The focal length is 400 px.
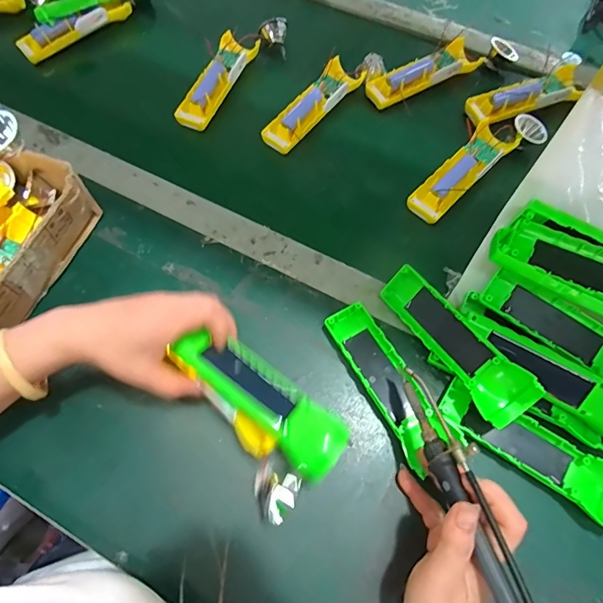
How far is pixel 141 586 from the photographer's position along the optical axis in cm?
26.3

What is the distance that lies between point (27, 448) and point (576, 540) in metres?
0.482

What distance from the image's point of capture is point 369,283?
425 mm

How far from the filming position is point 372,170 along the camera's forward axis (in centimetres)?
52.6

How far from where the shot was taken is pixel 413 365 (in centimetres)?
39.6

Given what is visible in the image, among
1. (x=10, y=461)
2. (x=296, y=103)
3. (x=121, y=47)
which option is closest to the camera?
(x=10, y=461)

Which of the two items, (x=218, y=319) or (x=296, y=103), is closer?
(x=218, y=319)

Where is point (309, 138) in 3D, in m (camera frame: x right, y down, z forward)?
(0.010, -0.208, 0.517)

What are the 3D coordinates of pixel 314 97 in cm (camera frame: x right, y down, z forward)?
(1.6, -25.4, 50.2)

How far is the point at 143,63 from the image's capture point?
2.144 feet

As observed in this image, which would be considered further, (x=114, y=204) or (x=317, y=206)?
(x=317, y=206)

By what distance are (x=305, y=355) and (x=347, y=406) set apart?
6.5cm

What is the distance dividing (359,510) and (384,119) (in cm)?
45.8

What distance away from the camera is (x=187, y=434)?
0.373 m

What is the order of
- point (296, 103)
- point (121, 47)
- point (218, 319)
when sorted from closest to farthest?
point (218, 319), point (296, 103), point (121, 47)

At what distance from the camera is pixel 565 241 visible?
35.9cm

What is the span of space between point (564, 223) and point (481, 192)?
0.199 m

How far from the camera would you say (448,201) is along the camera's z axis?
1.512 feet

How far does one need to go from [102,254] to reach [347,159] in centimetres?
31.5

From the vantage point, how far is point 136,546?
0.342 m

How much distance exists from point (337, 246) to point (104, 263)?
0.982 feet

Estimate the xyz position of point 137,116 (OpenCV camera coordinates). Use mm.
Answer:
(-291, -328, 717)

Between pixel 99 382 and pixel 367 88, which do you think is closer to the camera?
pixel 99 382
